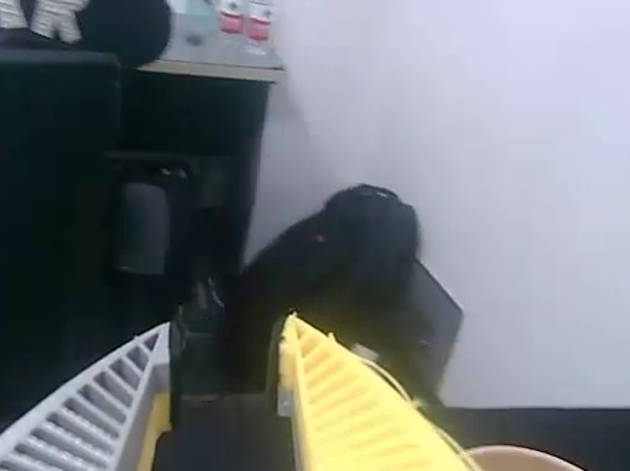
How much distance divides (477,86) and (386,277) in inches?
14.19

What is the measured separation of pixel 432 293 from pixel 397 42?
486mm

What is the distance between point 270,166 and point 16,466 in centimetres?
134.4

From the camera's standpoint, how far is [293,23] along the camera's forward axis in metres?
1.300

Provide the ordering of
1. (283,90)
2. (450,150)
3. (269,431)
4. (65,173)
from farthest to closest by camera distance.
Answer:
(283,90)
(450,150)
(65,173)
(269,431)

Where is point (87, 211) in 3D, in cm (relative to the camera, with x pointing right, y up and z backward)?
(-20.9, 2.2, -58.0)

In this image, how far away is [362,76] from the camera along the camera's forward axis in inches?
54.36

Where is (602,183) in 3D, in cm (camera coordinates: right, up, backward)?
(35.2, 6.5, -85.0)

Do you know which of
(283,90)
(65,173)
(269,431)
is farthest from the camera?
(283,90)

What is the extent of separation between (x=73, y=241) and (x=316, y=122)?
2.883 feet

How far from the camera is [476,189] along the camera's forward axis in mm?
1060

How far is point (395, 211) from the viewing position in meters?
1.203

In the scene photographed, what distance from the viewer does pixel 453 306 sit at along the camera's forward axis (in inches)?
43.86

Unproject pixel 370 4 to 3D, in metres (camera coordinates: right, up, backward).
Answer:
(0.111, 0.465, -1.323)

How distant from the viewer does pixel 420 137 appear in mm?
1194

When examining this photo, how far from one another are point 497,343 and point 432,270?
19.4cm

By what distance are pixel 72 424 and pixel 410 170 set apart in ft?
3.805

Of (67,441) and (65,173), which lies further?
(65,173)

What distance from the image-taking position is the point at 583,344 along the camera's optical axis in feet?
2.888

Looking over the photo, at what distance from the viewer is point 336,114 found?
1.404 meters

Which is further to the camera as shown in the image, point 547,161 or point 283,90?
point 283,90

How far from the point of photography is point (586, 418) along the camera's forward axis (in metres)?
0.533

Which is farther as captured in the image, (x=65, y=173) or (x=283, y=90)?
(x=283, y=90)
